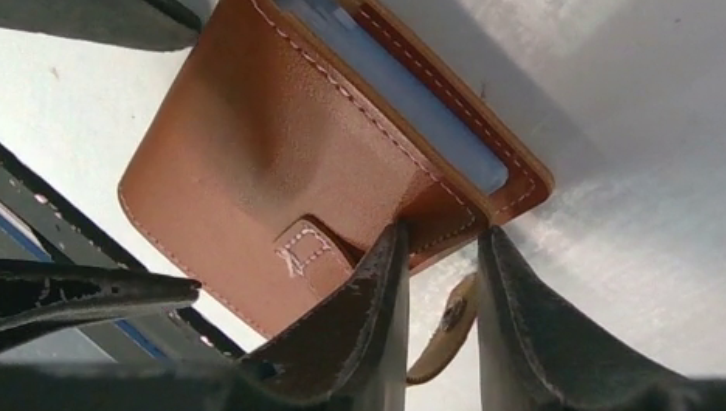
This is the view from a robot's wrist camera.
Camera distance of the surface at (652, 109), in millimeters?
117 millimeters, roughly.
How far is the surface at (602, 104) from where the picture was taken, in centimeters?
12.3 centimeters.
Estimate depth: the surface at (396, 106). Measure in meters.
0.136 meters from the camera.
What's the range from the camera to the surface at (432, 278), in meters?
0.189 meters, roughly.
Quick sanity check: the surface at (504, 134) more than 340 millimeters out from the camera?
no
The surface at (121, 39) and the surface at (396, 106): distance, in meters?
About 0.078 meters, straight-line.
